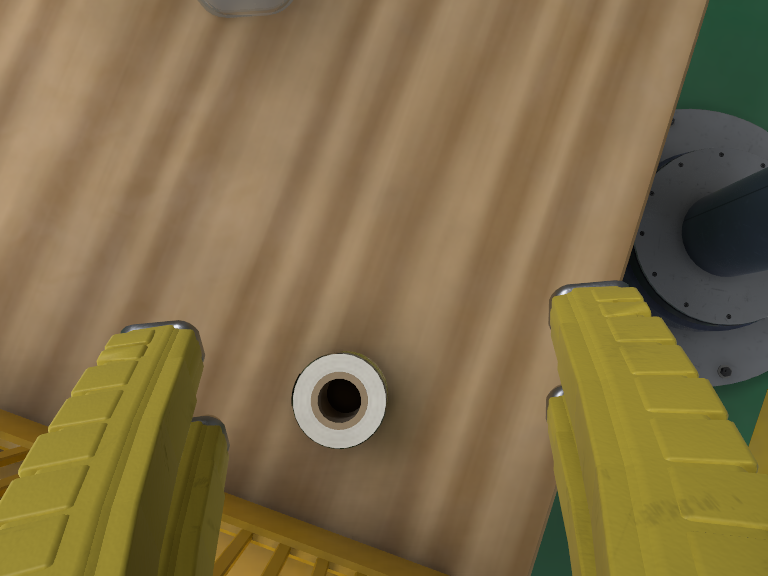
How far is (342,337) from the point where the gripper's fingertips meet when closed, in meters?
0.229

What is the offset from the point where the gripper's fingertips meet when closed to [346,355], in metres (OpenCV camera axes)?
(-0.021, 0.015, 0.181)

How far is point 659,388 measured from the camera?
0.094 metres

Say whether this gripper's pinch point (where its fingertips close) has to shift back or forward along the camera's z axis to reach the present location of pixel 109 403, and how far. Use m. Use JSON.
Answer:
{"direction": "back", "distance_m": 0.038}

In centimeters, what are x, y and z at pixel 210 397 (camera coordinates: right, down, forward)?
(-11.7, 7.4, 37.0)

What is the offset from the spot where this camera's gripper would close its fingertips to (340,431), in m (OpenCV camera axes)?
(-0.024, 0.060, 0.177)

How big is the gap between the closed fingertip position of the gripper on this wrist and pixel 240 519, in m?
0.229

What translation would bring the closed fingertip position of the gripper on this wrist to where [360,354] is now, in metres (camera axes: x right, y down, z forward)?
(-0.014, 0.018, 0.211)

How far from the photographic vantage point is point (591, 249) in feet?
1.230

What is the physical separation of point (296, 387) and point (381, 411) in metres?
0.052

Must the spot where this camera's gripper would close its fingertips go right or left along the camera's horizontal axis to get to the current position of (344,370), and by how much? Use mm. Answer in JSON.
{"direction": "left", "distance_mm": 22}

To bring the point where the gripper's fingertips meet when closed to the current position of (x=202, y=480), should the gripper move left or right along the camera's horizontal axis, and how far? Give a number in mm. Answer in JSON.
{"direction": "left", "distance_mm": 42}

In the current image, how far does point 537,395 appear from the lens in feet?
1.201

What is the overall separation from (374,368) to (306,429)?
0.177ft

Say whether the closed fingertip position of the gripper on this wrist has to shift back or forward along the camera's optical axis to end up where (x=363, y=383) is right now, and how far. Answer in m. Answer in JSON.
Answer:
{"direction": "forward", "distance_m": 0.180}

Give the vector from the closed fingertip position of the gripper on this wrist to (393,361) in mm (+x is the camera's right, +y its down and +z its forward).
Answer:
(8, 25, 225)

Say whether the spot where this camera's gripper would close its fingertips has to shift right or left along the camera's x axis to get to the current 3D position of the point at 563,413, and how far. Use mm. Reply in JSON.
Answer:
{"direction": "right", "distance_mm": 47}

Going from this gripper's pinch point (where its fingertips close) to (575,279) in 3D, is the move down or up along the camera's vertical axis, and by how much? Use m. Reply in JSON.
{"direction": "up", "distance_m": 0.030}

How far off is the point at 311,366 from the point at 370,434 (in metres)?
0.053

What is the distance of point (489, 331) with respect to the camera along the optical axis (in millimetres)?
371
